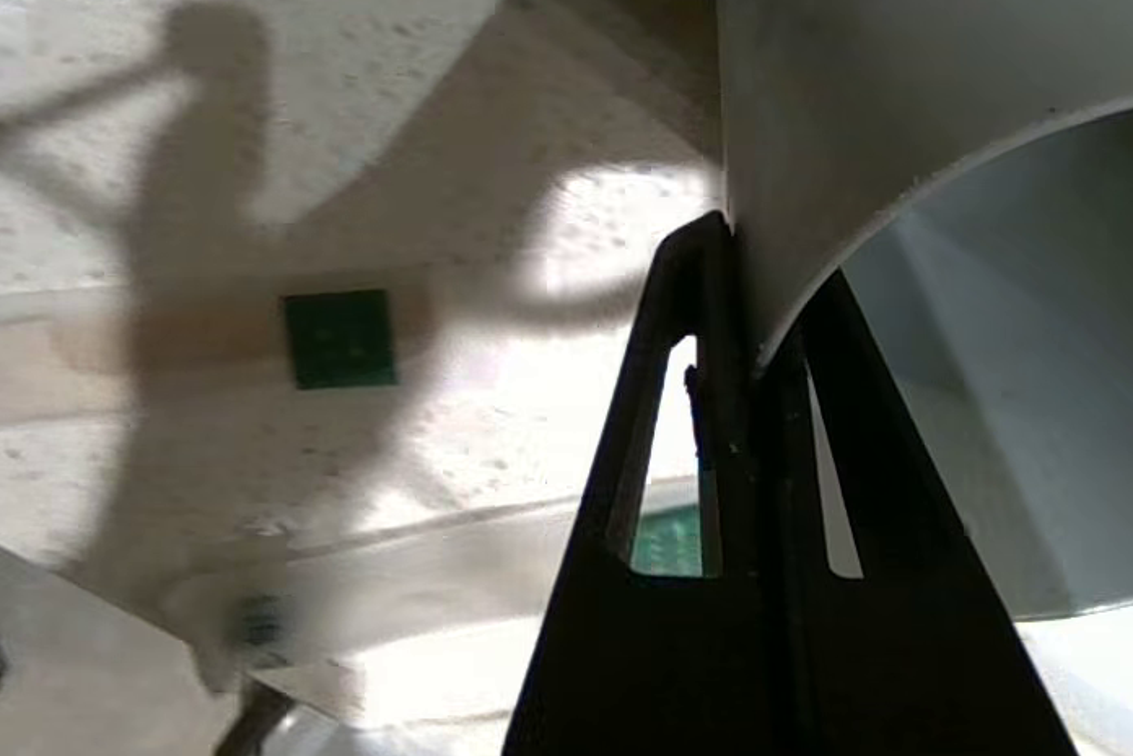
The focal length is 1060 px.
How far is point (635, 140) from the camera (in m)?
0.285
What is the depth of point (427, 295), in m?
0.293
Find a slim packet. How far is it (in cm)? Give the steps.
Pixel: (339, 339)
Edges: (106, 288), (117, 410)
Size in the image = √((117 − 106)² + (410 − 288)²) = 122 px
Physical size ≈ 3.5 cm
Distance = focal length × physical size ÷ size in the image = 1060 × 3.5 ÷ 122 = 30.4 cm
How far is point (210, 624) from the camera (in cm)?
30.4
